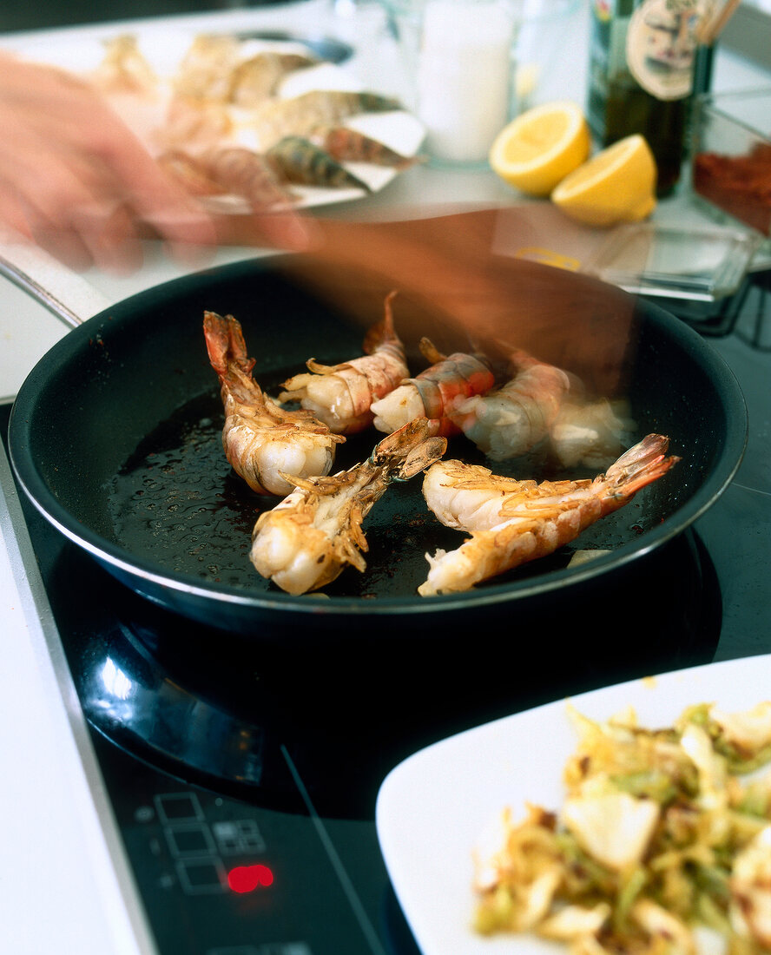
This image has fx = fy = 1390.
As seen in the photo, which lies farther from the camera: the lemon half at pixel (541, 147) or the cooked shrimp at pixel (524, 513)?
lemon half
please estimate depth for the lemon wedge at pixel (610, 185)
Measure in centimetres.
75.3
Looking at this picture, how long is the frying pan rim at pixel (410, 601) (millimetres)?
247
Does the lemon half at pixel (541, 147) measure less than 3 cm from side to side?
Nope.
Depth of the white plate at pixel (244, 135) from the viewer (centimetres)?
85.7
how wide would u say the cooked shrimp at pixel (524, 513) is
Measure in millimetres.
33
